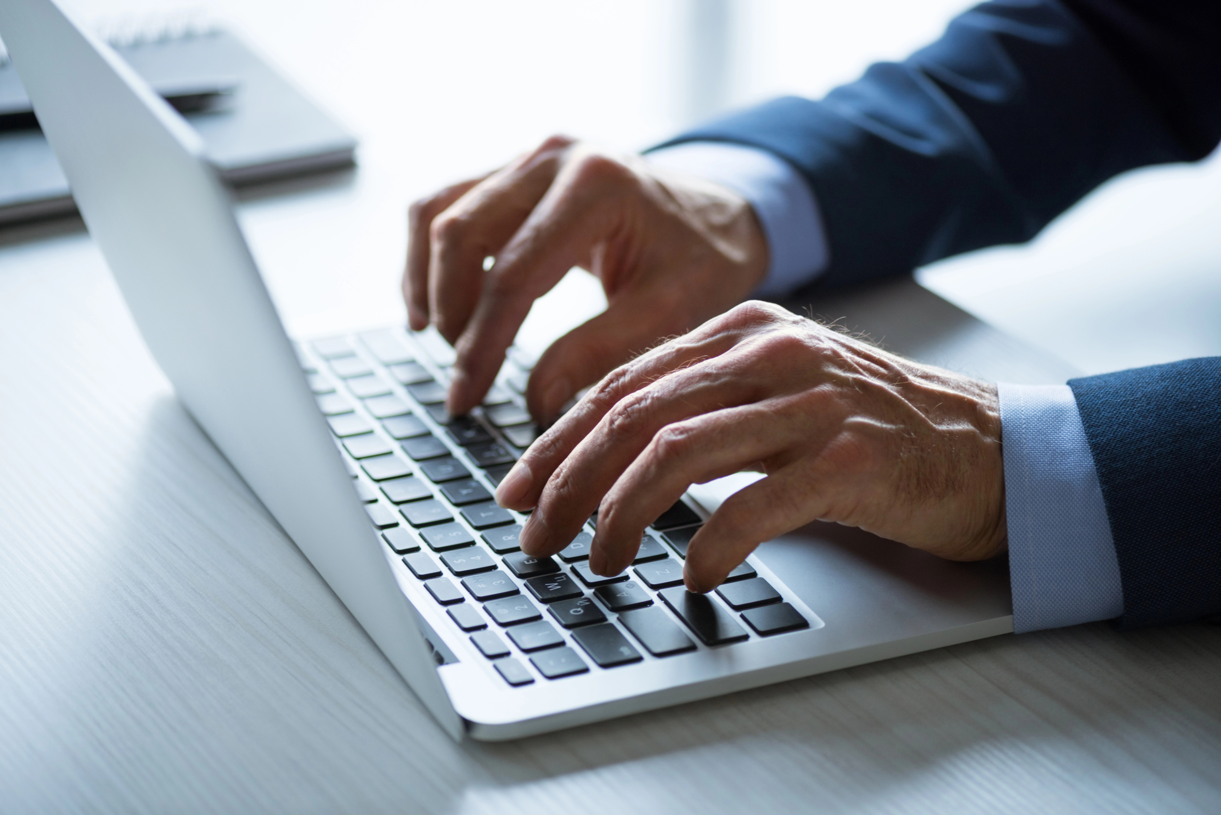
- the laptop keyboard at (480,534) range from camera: 0.616 m.
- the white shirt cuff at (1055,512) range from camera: 0.597 m.
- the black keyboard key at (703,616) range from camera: 0.568 m.
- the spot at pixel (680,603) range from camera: 0.576 m.
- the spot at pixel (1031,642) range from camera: 0.583 m.
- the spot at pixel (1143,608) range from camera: 0.580 m.
